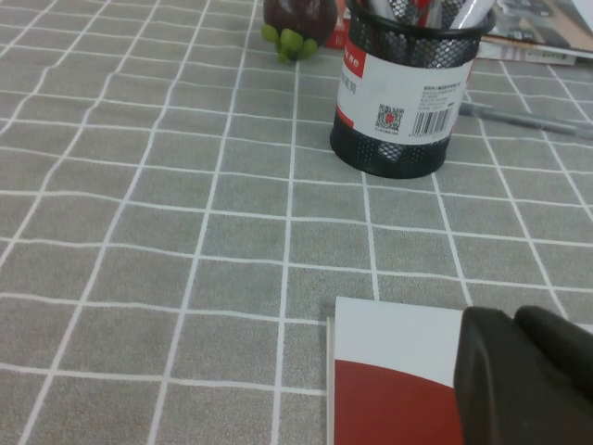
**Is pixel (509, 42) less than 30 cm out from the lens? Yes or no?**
no

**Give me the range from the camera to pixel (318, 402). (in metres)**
around 0.246 m

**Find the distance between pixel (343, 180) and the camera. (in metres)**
around 0.374 m

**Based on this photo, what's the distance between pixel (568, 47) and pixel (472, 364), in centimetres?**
around 51.7 cm

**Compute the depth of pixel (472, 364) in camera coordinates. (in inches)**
around 4.3 in

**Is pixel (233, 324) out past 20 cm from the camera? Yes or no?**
yes

